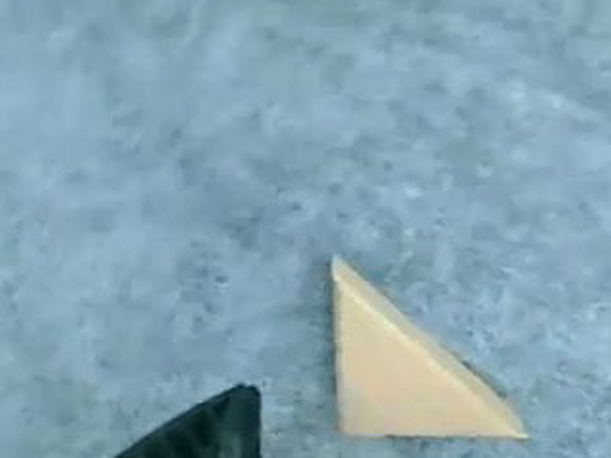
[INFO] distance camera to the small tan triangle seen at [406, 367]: 15.5 centimetres
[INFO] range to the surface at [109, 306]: 16.2 centimetres
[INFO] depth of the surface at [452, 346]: 16.0 centimetres
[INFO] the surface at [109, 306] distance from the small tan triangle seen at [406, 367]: 5.7 centimetres
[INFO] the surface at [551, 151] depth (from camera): 14.4 centimetres
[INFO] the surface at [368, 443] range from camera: 17.2 centimetres
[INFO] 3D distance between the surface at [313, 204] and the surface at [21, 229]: 5.3 centimetres
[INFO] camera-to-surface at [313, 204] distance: 15.1 centimetres
